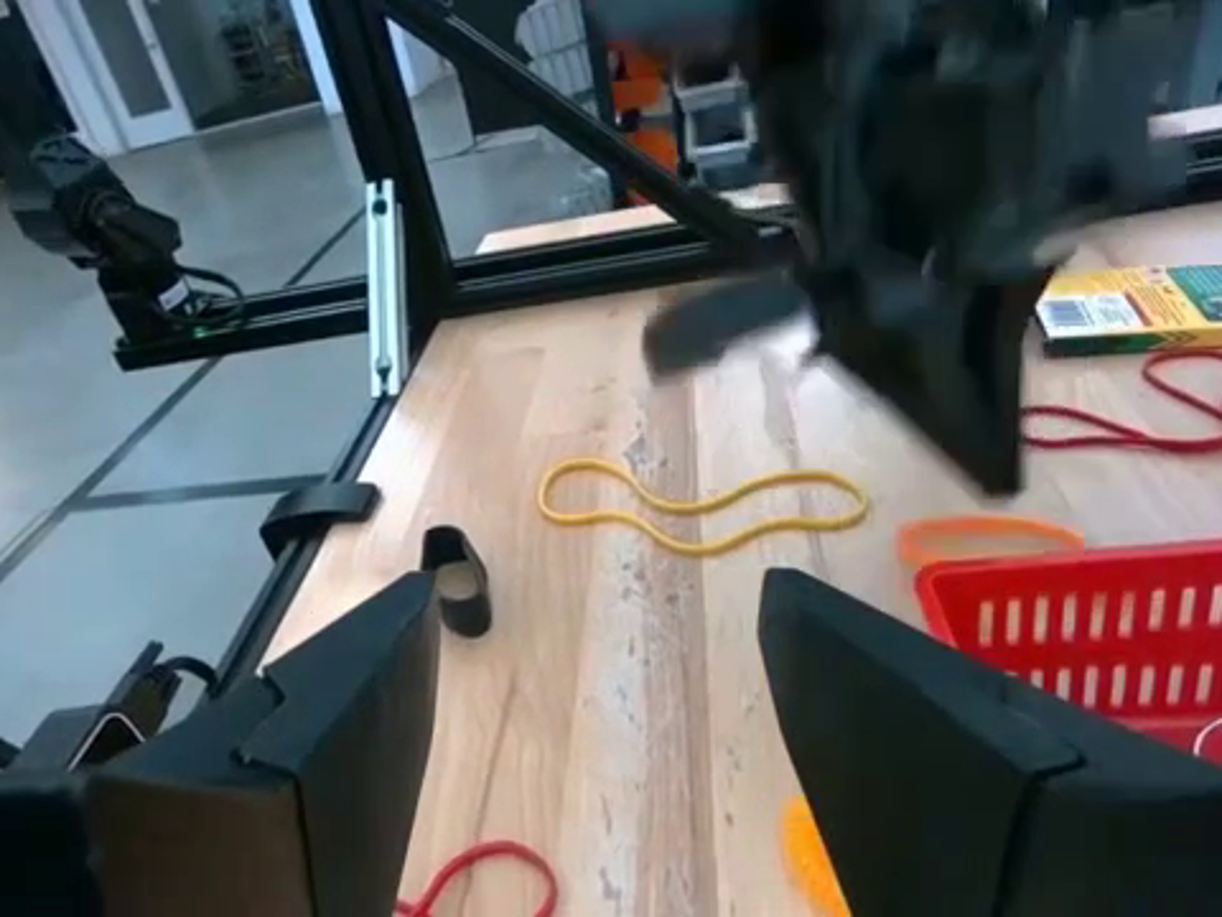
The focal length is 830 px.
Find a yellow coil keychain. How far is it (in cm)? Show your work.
Position in the image: (681, 508)
Opposite edges: (537, 502), (860, 520)
Apparent span = √((860 − 537)² + (520 − 502)²) = 324 px
Physical span ≈ 14.5 cm
Distance = focal length × physical span / apparent span = 830 × 14.5 / 324 = 37.1 cm
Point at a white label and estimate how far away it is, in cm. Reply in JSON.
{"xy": [1078, 317], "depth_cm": 40.3}
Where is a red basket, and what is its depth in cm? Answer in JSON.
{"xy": [1167, 635], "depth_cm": 22.5}
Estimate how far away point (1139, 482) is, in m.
0.318
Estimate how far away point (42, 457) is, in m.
2.650
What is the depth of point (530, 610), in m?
0.338
